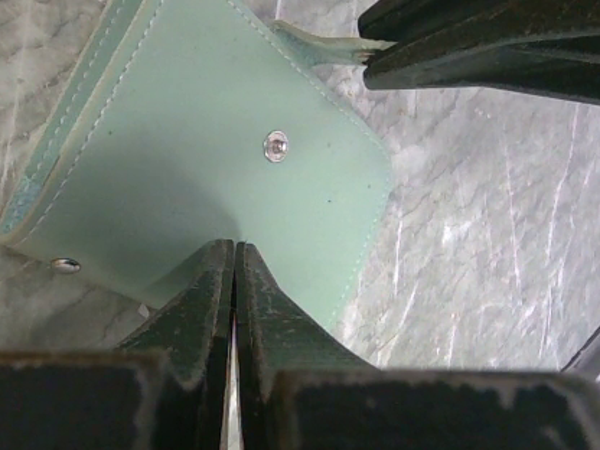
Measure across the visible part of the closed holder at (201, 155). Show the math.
Real span ≈ 8.2 cm
Edge pixels: (154, 306), (278, 29)
Apparent span = √((278 − 154)² + (306 − 29)²) = 303 px
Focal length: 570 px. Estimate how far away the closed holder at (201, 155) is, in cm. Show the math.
Distance = focal length × real span / apparent span = 570 × 8.2 / 303 = 15.4 cm
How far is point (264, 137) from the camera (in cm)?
15.4
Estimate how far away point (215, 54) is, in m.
0.140
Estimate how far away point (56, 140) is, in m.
0.131
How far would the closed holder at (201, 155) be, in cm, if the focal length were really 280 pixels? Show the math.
Distance = focal length × real span / apparent span = 280 × 8.2 / 303 = 7.6 cm
